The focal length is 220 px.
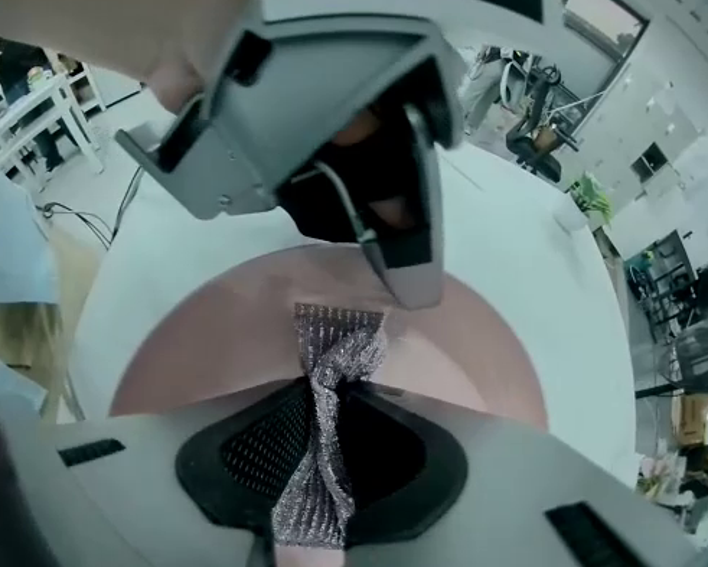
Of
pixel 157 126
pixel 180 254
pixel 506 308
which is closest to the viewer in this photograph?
pixel 157 126

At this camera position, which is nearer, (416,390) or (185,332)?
(185,332)

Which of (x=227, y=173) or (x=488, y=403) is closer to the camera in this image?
(x=227, y=173)

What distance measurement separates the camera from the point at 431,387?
0.435 feet

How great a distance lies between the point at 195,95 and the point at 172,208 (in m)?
0.118

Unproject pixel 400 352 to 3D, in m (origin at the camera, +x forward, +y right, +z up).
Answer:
(0.137, 0.030, -0.044)

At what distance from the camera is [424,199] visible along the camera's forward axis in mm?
81

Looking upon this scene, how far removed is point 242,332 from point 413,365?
0.106 metres

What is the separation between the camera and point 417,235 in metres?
0.094

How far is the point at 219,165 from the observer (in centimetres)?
7.8

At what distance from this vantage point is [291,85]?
0.130 feet

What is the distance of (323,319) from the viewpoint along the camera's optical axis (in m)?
0.108

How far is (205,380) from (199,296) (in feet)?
0.157

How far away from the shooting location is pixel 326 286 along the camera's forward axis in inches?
5.03

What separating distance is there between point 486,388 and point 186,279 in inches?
8.58

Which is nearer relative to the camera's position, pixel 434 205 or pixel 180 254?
pixel 434 205

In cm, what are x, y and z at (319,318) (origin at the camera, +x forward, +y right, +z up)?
(10.8, -1.7, -1.8)

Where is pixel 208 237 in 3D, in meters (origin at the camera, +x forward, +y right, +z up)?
(0.138, -0.108, 0.034)

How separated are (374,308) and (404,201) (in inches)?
2.79

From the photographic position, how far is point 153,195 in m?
0.139

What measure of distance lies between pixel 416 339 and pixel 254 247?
0.129 metres

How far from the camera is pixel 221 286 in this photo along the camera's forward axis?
9.5 centimetres

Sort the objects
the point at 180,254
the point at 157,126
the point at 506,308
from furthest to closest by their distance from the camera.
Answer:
the point at 506,308 > the point at 180,254 > the point at 157,126
